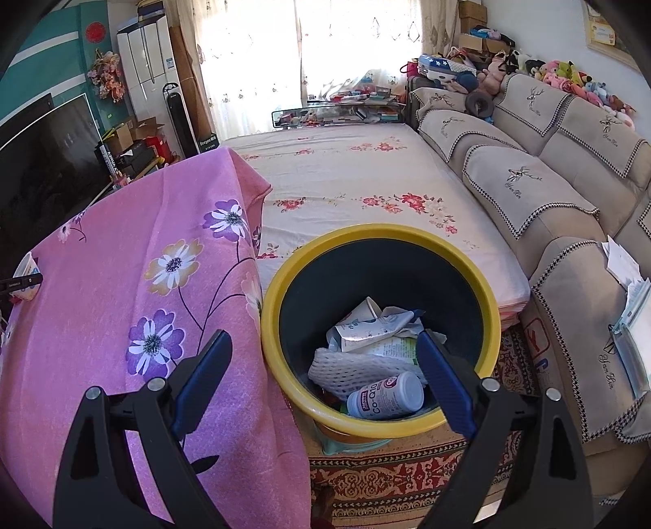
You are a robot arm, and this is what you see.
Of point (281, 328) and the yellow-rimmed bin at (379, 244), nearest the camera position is point (281, 328).
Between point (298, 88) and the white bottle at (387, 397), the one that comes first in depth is the white bottle at (387, 397).
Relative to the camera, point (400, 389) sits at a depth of 22 cm.
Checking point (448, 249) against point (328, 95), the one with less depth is point (448, 249).
